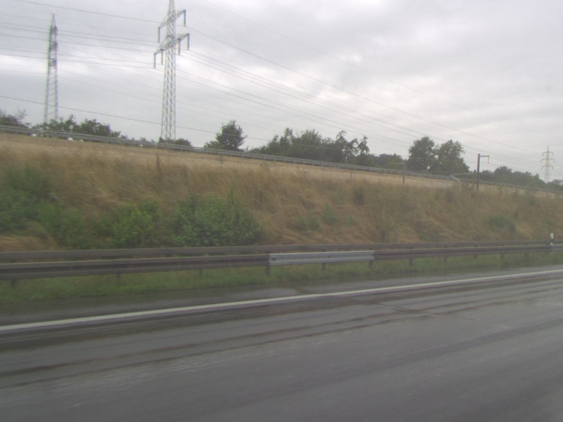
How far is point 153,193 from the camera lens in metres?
17.8

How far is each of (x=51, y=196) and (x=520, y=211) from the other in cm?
2579

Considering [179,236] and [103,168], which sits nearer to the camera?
[179,236]

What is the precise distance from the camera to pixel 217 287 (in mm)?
12408

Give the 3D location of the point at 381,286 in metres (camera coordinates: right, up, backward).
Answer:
(2.44, -1.78, -11.75)

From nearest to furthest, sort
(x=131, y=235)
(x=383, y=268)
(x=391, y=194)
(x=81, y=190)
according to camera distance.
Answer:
1. (x=131, y=235)
2. (x=383, y=268)
3. (x=81, y=190)
4. (x=391, y=194)

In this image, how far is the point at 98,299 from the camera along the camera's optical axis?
1119 centimetres

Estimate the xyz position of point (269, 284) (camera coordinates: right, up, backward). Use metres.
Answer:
(-0.30, -1.91, -13.43)

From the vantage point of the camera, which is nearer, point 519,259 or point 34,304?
point 34,304

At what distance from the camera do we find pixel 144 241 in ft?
49.2

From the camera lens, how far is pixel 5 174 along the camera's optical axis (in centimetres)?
1505

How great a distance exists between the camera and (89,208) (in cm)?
1605

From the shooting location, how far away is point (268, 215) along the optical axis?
737 inches

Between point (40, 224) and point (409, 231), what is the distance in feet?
48.1

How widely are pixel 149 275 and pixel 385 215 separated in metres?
13.5

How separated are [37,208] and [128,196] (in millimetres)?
3490

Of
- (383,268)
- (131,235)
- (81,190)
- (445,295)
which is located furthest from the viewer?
(81,190)

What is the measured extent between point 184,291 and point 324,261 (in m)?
4.73

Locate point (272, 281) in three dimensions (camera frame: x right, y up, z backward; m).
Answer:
(-0.21, -1.82, -13.34)

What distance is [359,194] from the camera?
23.6m

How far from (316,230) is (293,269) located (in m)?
5.35

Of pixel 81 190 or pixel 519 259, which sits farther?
pixel 519 259

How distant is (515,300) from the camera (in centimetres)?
872
